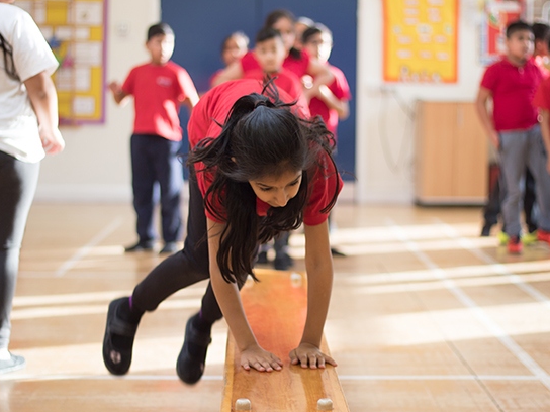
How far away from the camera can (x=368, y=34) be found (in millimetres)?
7837

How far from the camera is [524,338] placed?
2.92 metres

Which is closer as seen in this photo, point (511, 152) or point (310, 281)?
point (310, 281)

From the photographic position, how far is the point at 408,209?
7438 mm

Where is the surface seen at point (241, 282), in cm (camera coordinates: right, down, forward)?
(-9, 19, 206)

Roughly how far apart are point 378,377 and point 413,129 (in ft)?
18.4

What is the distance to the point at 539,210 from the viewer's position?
512cm

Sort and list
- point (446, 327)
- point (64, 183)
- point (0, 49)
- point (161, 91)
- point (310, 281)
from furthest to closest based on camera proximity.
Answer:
point (64, 183) > point (161, 91) > point (446, 327) > point (0, 49) > point (310, 281)

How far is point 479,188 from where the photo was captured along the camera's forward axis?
7472 millimetres

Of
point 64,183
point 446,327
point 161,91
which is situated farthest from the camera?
point 64,183

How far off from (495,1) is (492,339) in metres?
5.63

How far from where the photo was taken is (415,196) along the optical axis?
7918 millimetres

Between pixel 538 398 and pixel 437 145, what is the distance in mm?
5378

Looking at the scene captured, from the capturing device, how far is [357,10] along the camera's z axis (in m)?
7.85

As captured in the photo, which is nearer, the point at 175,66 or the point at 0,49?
the point at 0,49

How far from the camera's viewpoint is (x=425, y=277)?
4.12 metres

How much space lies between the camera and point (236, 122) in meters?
1.70

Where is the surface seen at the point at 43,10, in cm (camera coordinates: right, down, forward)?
(-217, -184, 767)

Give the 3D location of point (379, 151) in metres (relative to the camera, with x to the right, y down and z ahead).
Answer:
(1.02, -0.53, 7.93)

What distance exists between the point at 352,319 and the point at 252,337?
1.32 meters

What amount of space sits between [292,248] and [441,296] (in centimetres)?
146

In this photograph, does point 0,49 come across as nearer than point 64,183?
Yes

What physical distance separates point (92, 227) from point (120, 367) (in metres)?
3.68
